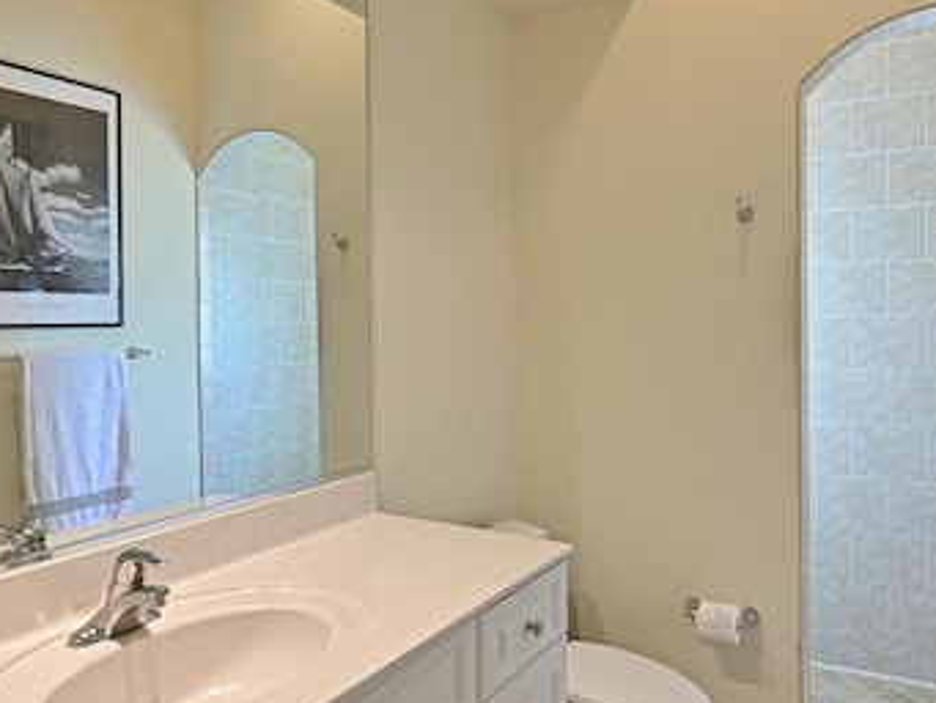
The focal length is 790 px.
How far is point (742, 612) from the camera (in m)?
2.17
